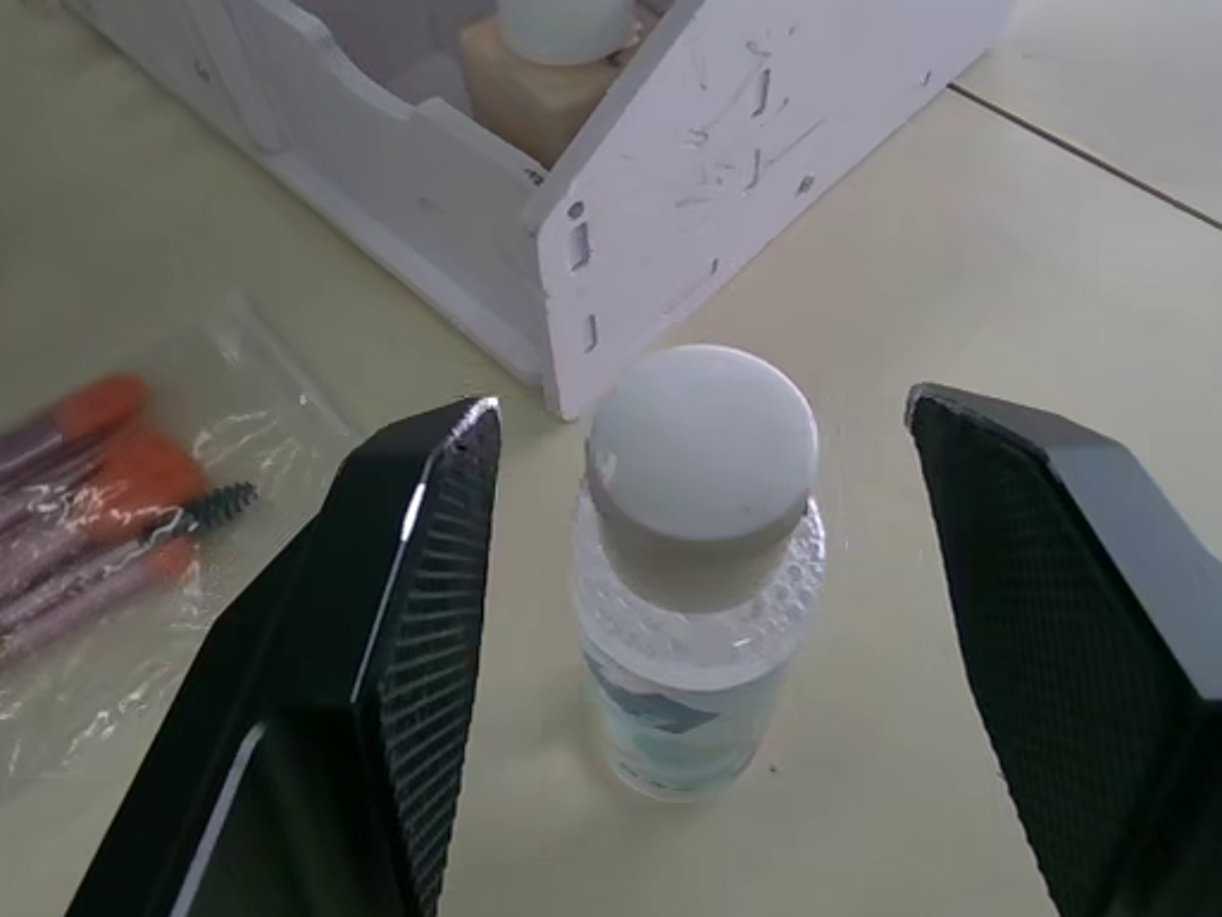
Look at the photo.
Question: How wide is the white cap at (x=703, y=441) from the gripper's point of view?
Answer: 2.2 centimeters

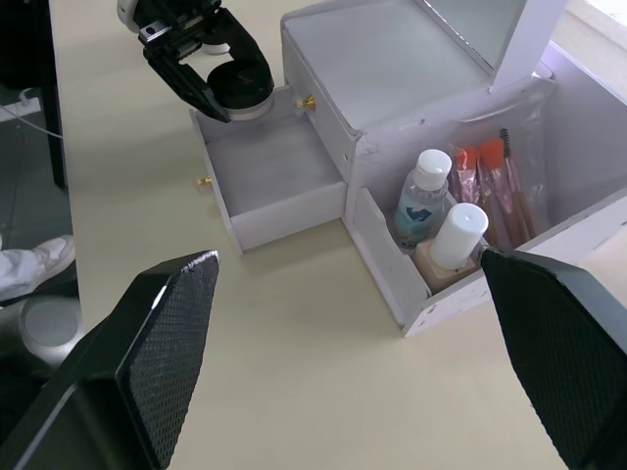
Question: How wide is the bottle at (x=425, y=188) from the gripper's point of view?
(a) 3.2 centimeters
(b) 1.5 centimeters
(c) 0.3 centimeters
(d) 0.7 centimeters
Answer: (a)

